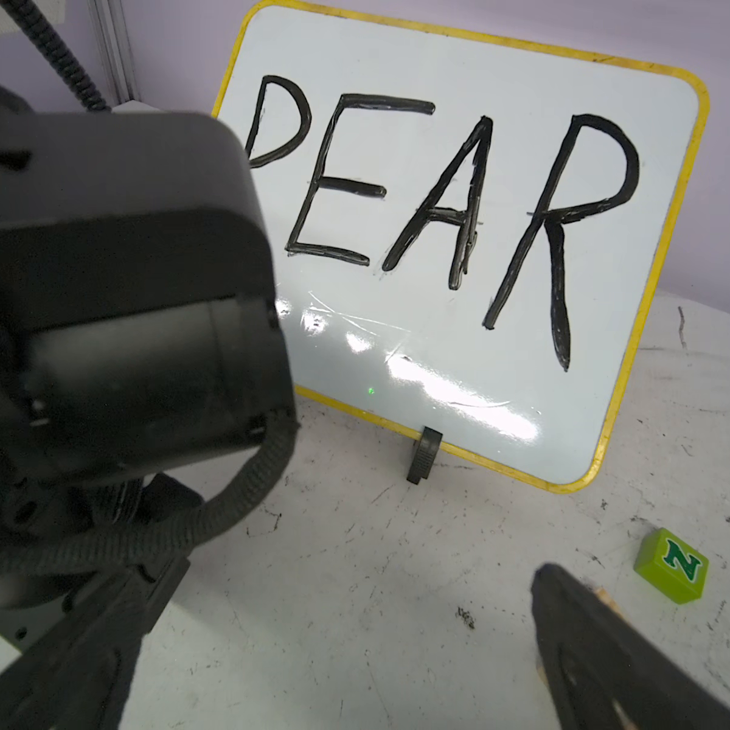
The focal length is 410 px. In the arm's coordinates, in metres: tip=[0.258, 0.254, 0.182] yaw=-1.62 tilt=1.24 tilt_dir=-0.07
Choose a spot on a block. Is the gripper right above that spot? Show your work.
Block: at (670, 564)
Where the gripper would land: (308, 698)
Offset right in the image ≈ 0.225 m
Offset up in the image ≈ 0.066 m
Image right, in the arm's axes = (cos(yaw), sin(yaw)) = (cos(-1.62), sin(-1.62)) = (-0.049, -0.999)
Image up, in the arm's axes = (-sin(yaw), cos(yaw)) = (0.999, -0.049)
Move = offset right × image right + offset up × image up = 0.225 × (-0.049, -0.999) + 0.066 × (0.999, -0.049) = (0.055, -0.228) m
New position = tip + move = (0.258, 0.254) + (0.055, -0.228) = (0.313, 0.026) m
Length of the move = √(0.055² + (-0.228)²) = 0.235 m
Lined up (within 0.02 m)? 0.235 ≥ 0.02, so no
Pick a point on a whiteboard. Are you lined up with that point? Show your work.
Whiteboard: at (443, 330)
Where the gripper would land: (308, 698)
Offset right in the image ≈ 0.083 m
Offset up in the image ≈ 0.187 m
Image right, in the arm's axes = (cos(yaw), sin(yaw)) = (cos(-1.62), sin(-1.62)) = (-0.049, -0.999)
Image up, in the arm's axes = (-sin(yaw), cos(yaw)) = (0.999, -0.049)
Move = offset right × image right + offset up × image up = 0.083 × (-0.049, -0.999) + 0.187 × (0.999, -0.049) = (0.183, -0.092) m
New position = tip + move = (0.258, 0.254) + (0.183, -0.092) = (0.441, 0.162) m
Length of the move = √(0.183² + (-0.092)²) = 0.205 m
Lined up (within 0.02 m)? 0.205 ≥ 0.02, so no
